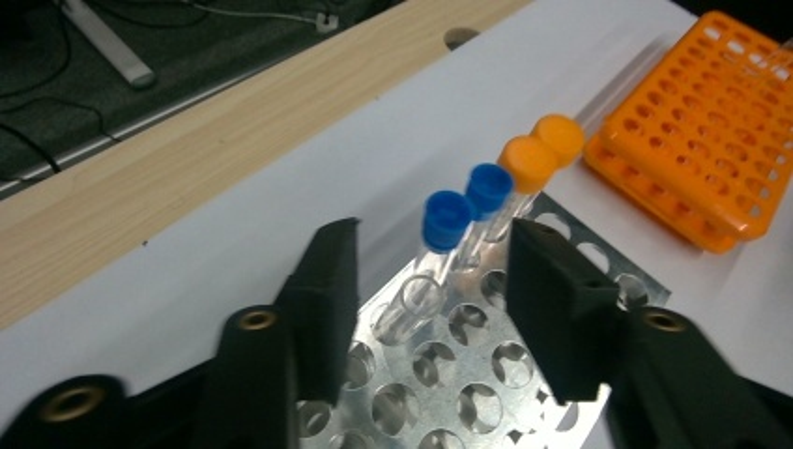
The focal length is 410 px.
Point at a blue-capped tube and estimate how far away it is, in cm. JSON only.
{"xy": [412, 311], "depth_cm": 17.3}
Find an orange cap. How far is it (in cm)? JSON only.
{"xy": [526, 159], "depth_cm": 15.2}
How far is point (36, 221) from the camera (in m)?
0.263
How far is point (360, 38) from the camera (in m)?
0.398
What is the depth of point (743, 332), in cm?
27.8
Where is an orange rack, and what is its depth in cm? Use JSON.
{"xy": [689, 146], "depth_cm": 29.8}
